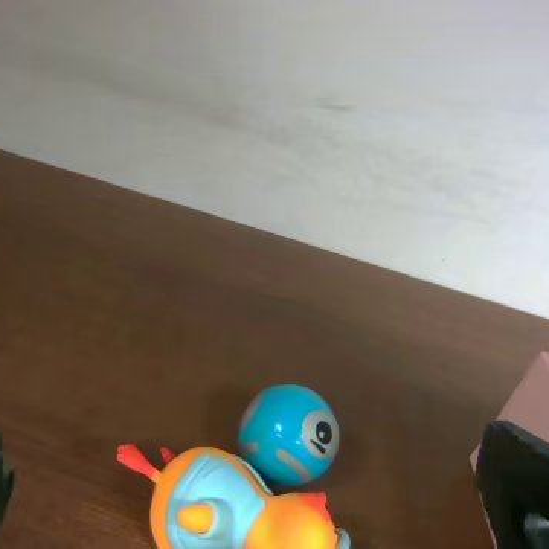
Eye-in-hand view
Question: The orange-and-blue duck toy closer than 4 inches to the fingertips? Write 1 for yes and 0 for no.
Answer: 0

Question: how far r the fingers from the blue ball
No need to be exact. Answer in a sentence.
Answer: Measured from the fingertips, the blue ball is 7 inches away.

